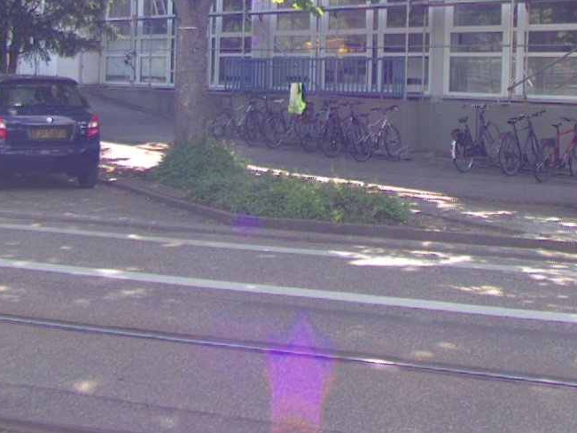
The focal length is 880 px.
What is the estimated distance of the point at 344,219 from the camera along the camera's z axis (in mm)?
9066

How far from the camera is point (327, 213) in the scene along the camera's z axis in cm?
930

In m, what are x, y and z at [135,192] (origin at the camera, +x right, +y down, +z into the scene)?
(-1.99, -0.30, 11.39)

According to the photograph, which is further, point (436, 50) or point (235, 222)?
point (436, 50)

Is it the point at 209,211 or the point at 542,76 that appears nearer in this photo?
the point at 209,211

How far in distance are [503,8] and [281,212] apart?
463 inches

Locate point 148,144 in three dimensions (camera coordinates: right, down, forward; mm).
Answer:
(-2933, -1442, 18225)

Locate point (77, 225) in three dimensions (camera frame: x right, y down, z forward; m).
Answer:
(-2.18, 0.09, 9.09)

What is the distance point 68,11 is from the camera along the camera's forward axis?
17.3 metres

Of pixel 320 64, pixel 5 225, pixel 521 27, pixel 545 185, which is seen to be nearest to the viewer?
pixel 5 225

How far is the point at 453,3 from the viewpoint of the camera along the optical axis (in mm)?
20024

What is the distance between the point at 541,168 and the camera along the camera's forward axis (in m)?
17.1

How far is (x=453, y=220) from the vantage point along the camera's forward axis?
9.76 metres

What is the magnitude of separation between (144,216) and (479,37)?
45.8 ft

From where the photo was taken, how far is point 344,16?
25.5m

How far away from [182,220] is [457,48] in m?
12.9

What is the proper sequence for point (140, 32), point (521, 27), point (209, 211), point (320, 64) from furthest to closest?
1. point (140, 32)
2. point (320, 64)
3. point (521, 27)
4. point (209, 211)

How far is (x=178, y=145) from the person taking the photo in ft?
40.8

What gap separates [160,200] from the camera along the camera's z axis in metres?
10.7

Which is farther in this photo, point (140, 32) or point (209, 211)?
point (140, 32)

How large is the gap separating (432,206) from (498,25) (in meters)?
9.34

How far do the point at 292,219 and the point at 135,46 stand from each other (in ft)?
64.4

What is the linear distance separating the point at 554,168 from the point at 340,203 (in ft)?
25.7
